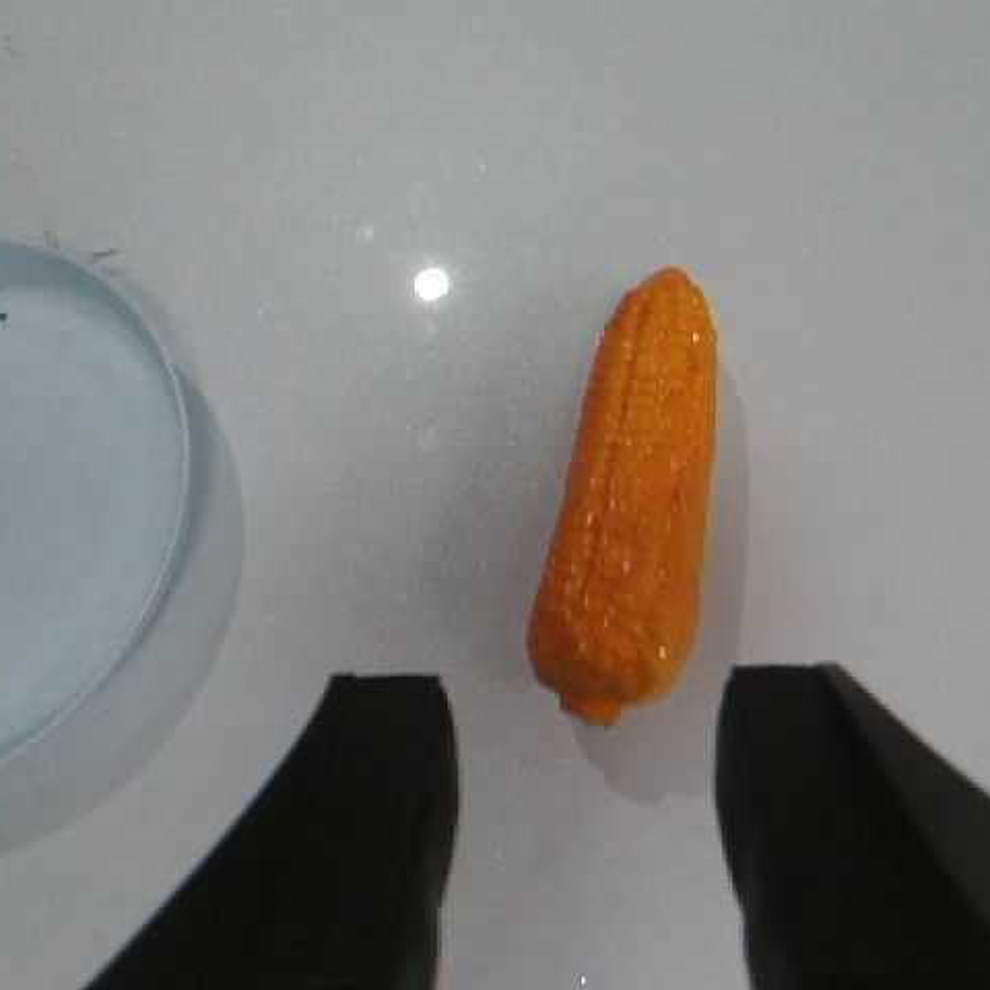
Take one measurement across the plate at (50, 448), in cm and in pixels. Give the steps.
True span ≈ 15.4 cm
Opposite edges: (50, 252), (50, 724)
Span in the image = 724 − 252 = 472 px
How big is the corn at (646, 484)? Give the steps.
True span ≈ 12.9 cm
Opposite edges: (590, 720), (694, 287)
Span in the image = √((694 − 590)² + (720 − 287)²) = 445 px
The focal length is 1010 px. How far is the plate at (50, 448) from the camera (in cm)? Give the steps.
Distance = focal length × true span ÷ span in the image = 1010 × 15.4 ÷ 472 = 33.0 cm
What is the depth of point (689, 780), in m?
0.29
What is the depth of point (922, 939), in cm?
7.8
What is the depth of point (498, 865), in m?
0.29
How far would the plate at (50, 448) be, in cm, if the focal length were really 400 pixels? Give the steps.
Distance = focal length × true span ÷ span in the image = 400 × 15.4 ÷ 472 = 13.1 cm
